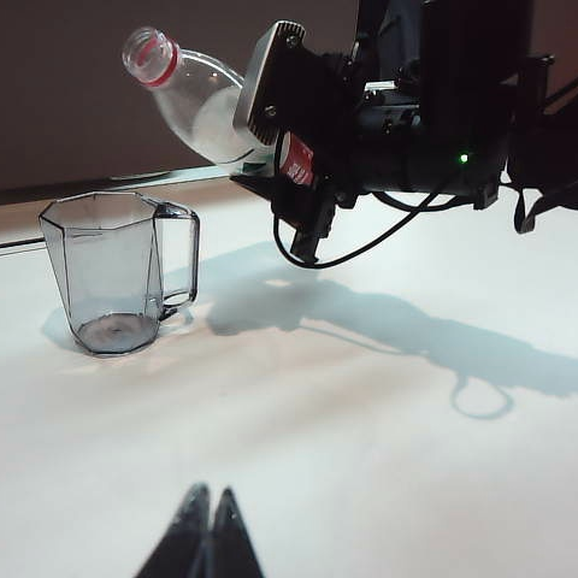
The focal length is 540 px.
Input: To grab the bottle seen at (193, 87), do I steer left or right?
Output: Should be left.
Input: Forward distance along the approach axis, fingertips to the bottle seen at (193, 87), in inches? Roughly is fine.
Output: 13 inches ahead.
